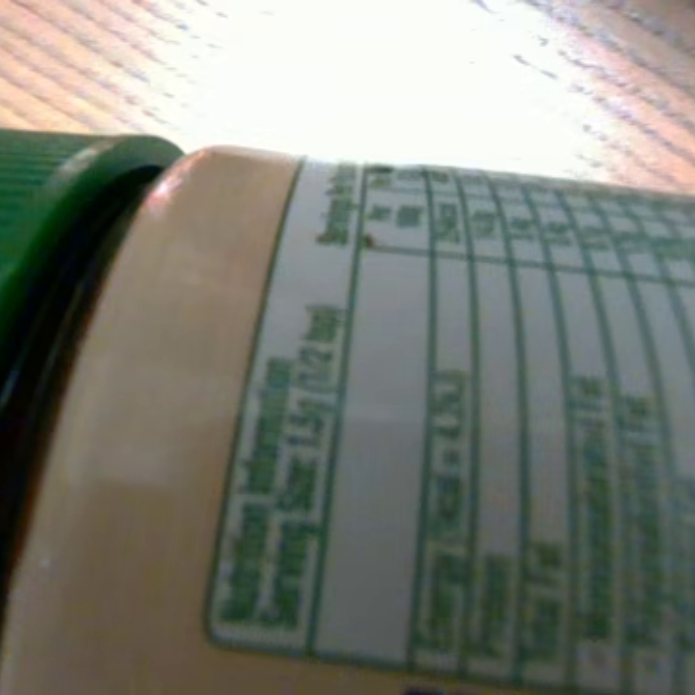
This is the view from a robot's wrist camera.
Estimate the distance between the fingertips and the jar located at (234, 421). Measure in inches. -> My estimate: 2.0 inches.
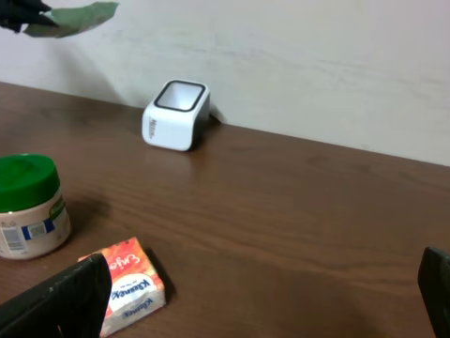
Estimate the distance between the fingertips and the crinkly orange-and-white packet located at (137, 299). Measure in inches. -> My estimate: 7.2 inches.
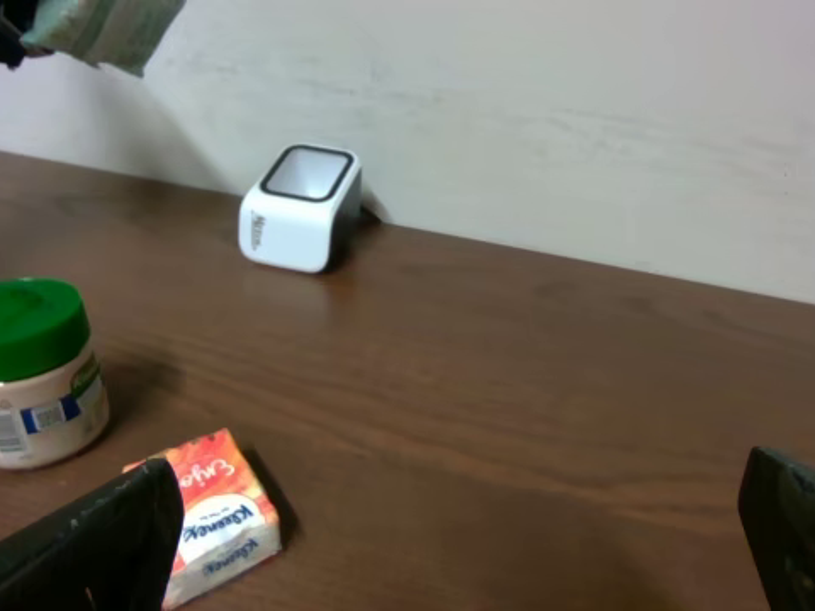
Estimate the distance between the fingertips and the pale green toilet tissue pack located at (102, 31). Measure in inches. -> My estimate: 17.4 inches.
